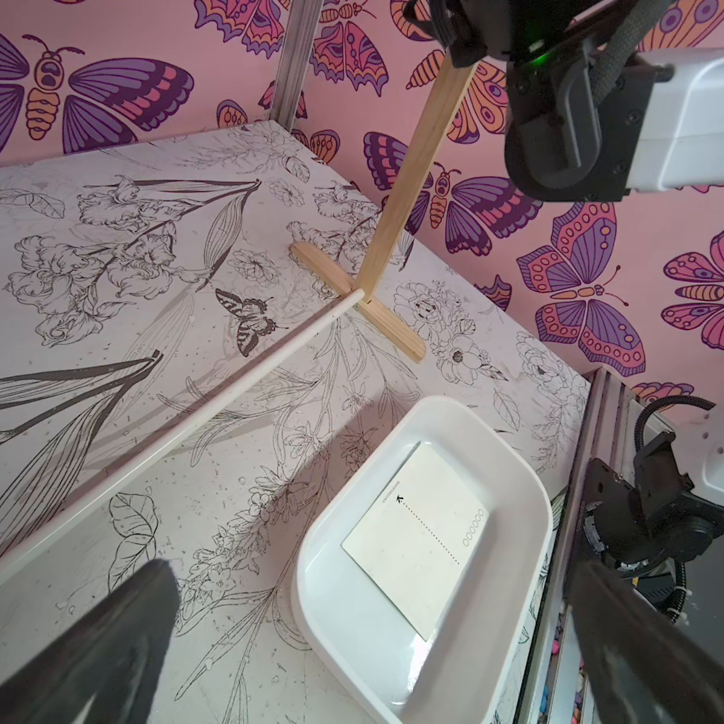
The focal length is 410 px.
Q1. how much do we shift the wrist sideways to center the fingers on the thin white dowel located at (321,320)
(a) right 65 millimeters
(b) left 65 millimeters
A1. b

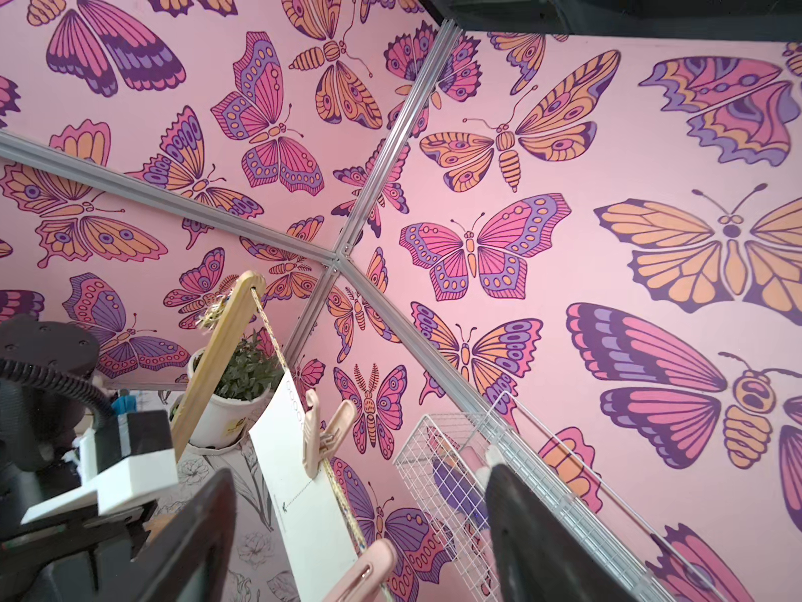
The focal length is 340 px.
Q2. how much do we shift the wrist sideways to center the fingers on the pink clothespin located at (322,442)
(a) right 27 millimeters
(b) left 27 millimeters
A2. b

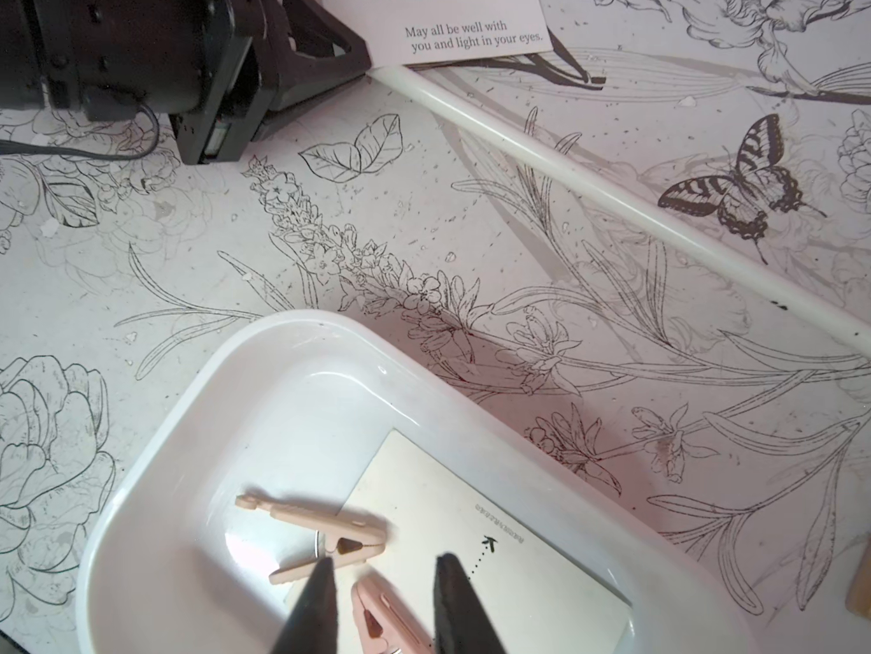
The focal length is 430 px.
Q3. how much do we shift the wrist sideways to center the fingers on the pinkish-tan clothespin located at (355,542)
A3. left 17 millimeters

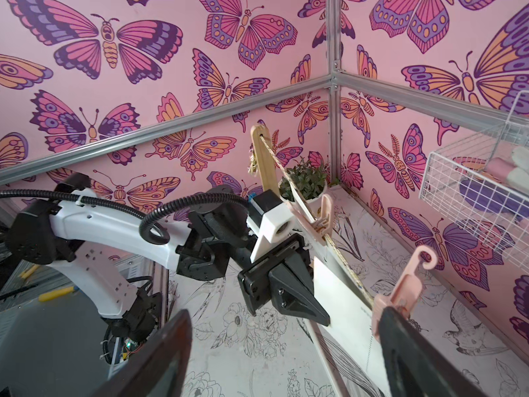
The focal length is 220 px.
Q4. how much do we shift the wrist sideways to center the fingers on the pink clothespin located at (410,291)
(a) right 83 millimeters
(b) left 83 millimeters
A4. a

